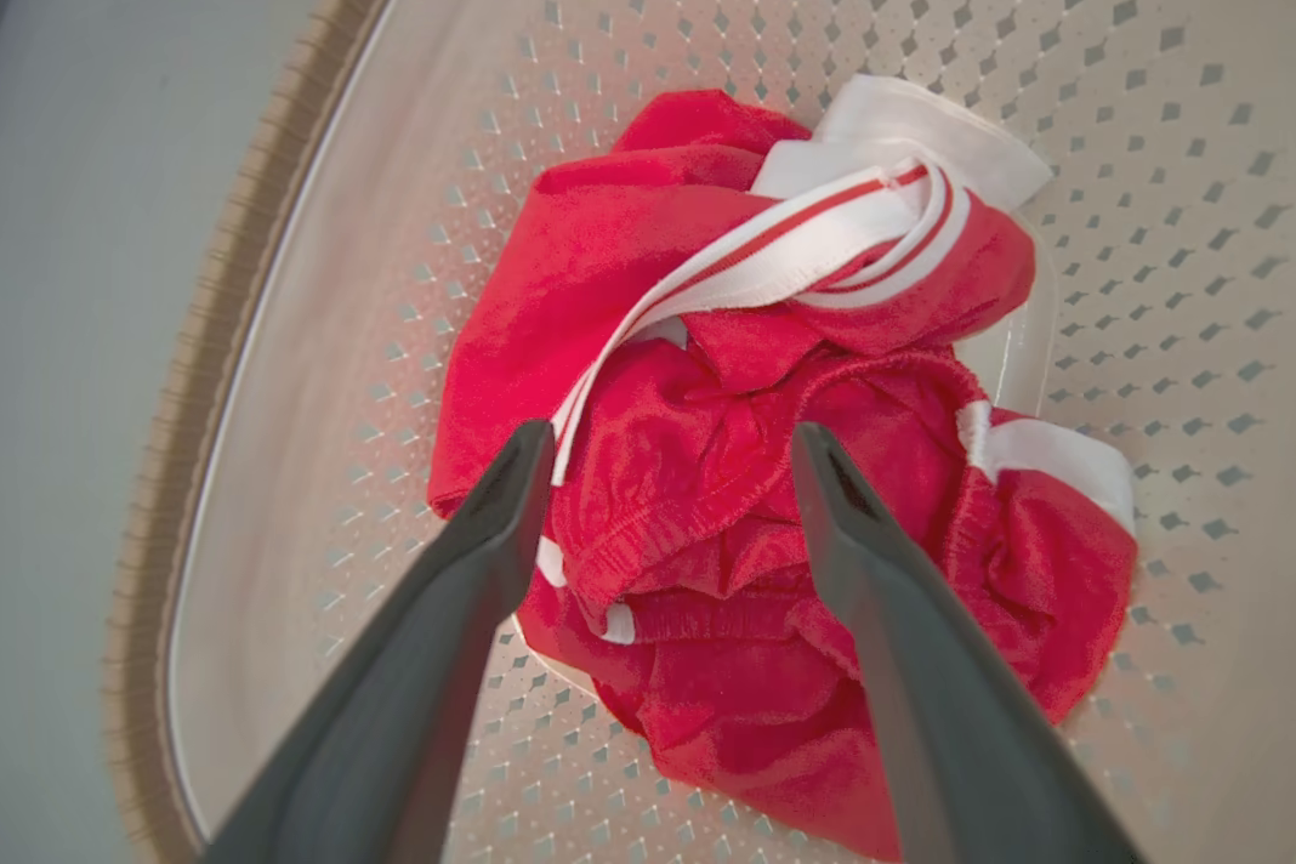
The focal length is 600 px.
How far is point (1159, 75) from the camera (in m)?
0.145
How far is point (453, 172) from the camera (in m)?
0.204
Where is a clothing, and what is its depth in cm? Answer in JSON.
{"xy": [708, 313], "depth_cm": 17.6}
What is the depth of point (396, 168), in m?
0.185
